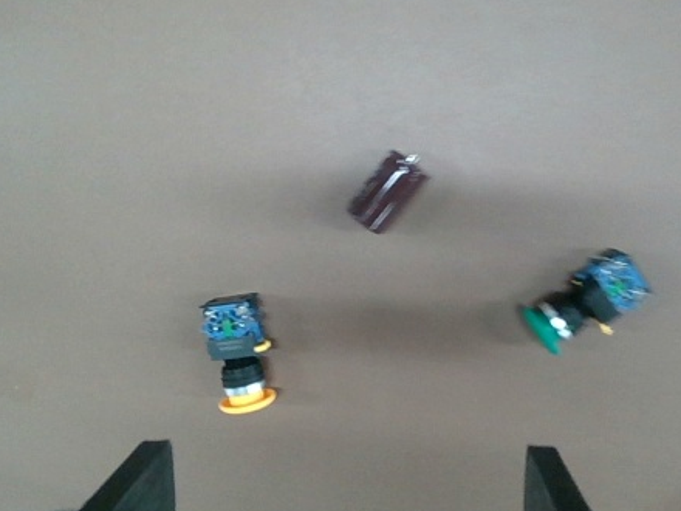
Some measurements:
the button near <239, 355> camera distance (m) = 0.41
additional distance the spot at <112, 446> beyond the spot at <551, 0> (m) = 0.10
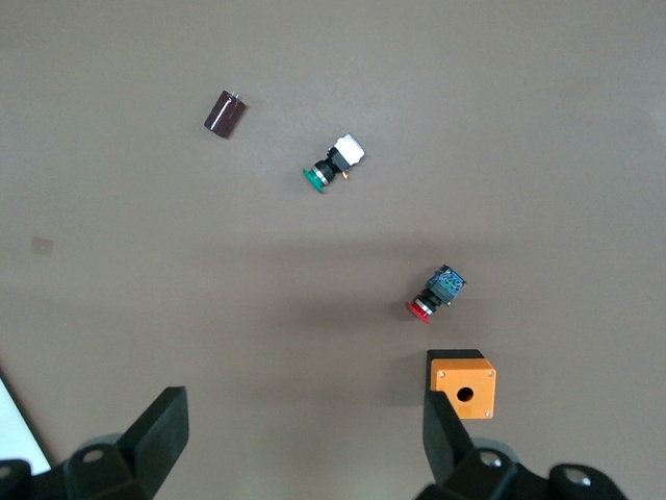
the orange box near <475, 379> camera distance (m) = 0.52
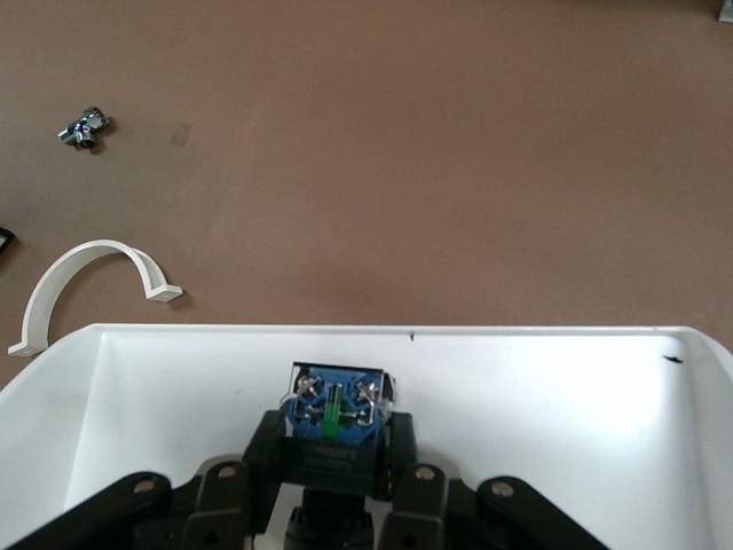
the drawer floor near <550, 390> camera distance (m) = 0.15
